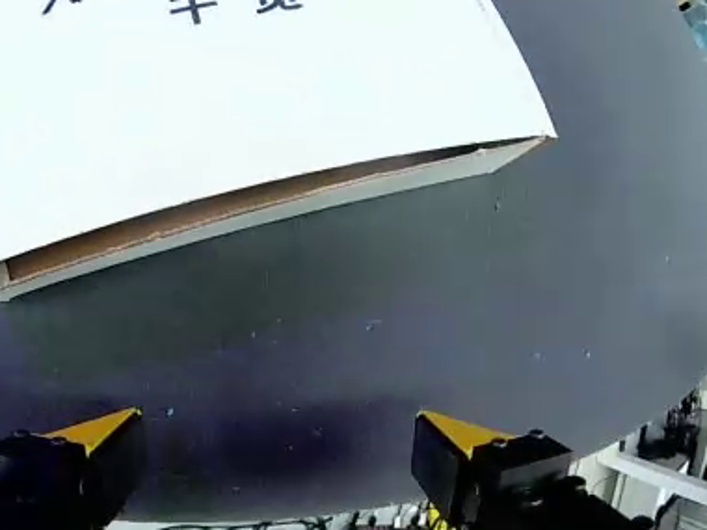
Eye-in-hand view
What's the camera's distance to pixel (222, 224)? I'd estimate 10.0 centimeters.
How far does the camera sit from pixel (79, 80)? Looks like 7.4 centimeters.
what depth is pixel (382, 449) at 13.2 centimeters, roughly.
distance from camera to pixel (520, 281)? It's roughly 15.3 centimeters from the lens.
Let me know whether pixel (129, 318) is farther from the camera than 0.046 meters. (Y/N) Y
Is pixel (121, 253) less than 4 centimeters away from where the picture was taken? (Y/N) N
